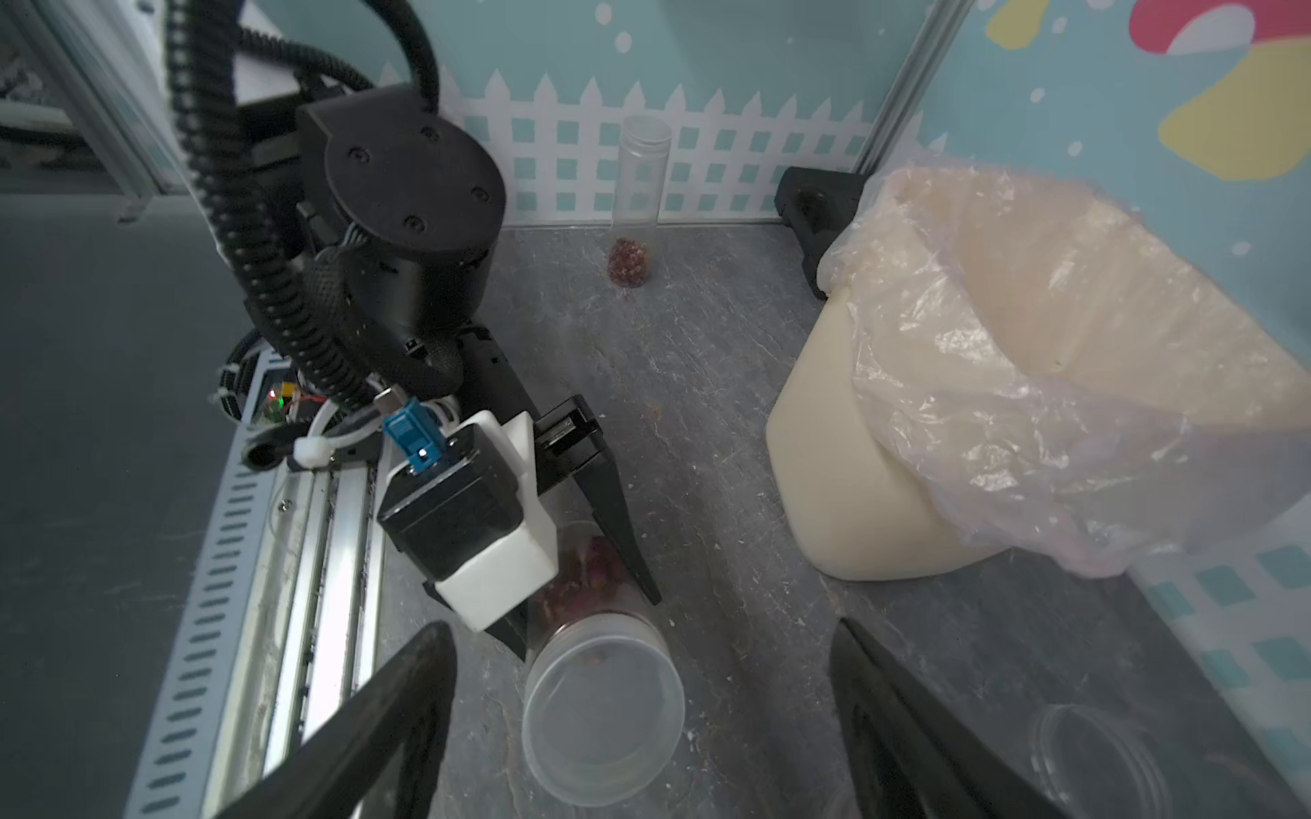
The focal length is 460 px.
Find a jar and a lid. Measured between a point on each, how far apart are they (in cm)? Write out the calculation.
Jar: pixel (639, 260), depth ≈ 58.9 cm
Lid: pixel (603, 692), depth ≈ 15.0 cm
Offset in the image plane ≈ 25.4 cm
Depth offset = 58.9 - 15.0 = 43.9 cm
Straight-line distance = √(offset in the image plane² + depth offset²) = √(25.4² + 43.9²) = 50.7 cm
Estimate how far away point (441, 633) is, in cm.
9.2
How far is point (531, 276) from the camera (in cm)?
58.4
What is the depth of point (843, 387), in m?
0.331
